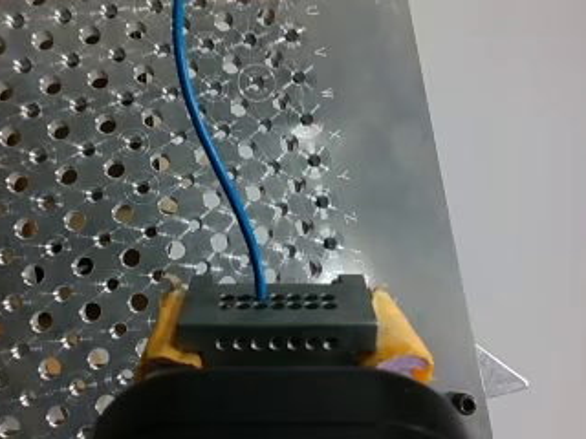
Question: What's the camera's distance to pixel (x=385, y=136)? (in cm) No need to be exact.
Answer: 27 cm

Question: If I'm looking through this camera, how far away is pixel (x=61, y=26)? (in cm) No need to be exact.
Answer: 24 cm

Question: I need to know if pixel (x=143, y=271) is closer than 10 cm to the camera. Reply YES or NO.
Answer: NO

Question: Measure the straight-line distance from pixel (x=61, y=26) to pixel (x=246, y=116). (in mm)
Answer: 90 mm

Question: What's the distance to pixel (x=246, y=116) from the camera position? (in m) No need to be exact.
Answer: 0.26 m

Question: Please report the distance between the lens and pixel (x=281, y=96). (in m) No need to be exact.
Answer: 0.26 m

